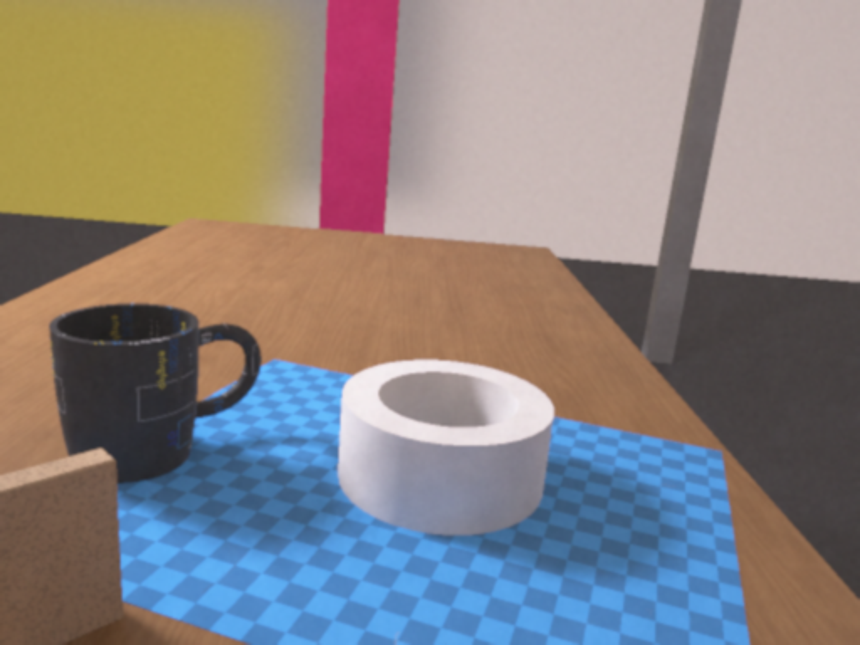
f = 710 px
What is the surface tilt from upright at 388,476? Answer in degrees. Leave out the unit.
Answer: 0
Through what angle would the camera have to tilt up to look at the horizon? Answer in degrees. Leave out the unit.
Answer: 17
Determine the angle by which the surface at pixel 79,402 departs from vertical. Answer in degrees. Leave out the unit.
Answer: 2
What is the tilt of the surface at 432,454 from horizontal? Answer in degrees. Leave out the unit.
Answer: 90
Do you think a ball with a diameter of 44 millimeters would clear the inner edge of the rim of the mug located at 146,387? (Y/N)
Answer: Y
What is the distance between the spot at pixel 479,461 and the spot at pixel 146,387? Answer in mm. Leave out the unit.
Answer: 166
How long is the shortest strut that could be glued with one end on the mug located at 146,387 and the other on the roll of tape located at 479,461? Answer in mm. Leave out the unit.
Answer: 63
